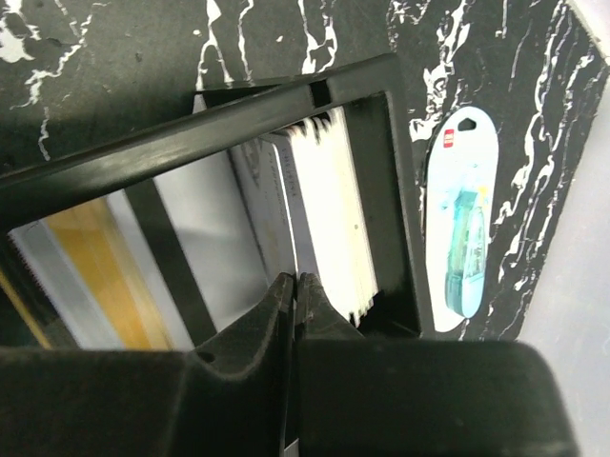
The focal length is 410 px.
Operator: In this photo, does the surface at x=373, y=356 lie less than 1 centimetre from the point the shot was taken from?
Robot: no
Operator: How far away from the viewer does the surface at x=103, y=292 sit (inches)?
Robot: 6.1 inches.
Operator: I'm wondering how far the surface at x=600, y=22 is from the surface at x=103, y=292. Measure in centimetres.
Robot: Estimated: 43.6 centimetres.
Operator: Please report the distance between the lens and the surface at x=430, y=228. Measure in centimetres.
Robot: Looks like 28.3 centimetres.
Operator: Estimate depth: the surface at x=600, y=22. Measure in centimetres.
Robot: 35.0 centimetres or so.
